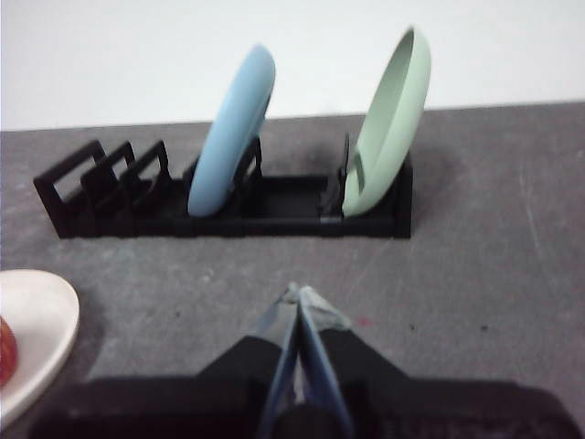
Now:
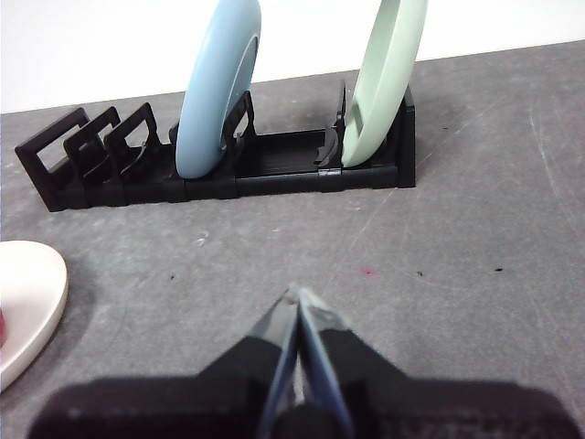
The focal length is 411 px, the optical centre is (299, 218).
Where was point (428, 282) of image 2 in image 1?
[418, 336]
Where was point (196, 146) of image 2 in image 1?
[209, 191]
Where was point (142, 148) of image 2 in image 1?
[152, 182]
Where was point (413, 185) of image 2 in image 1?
[408, 237]
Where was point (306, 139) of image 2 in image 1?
[309, 183]
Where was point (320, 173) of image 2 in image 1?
[321, 219]
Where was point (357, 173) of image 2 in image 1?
[357, 222]
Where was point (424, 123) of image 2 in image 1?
[421, 174]
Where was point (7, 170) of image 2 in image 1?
[18, 192]
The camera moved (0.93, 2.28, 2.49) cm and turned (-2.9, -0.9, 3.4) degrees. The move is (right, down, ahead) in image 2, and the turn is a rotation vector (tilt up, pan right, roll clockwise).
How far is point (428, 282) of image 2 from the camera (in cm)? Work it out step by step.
Match in image 1: (418, 336)
Lens distortion: small
Corrected for the turn = (418, 336) rotated by (2.9, 0.9, -3.4) degrees = (430, 307)
Disparity in y = 307 - 282 = 25 px
Pixels from centre = 307 - 218 = 89 px
Depth = (focal length * move down - pixels from centre * move ahead) / disparity = (411 * 2.28 - 89 * 2.49) / 25 = (937.08 - 221.61) / 25 = 715.47 / 25 = 28.6 cm
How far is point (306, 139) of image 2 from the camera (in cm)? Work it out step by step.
Match in image 1: (309, 183)
Lens distortion: small
Corrected for the turn = (309, 183) rotated by (2.9, 0.9, -3.4) degrees = (313, 161)
Disparity in y = 161 - 139 = 22 px
Pixels from centre = 161 - 218 = -57 px
Depth = (focal length * move down - pixels from centre * move ahead) / disparity = (411 * 2.28 - (-57) * 2.49) / 22 = (937.08 - (-141.93)) / 22 = 1079.01 / 22 = 49.0 cm
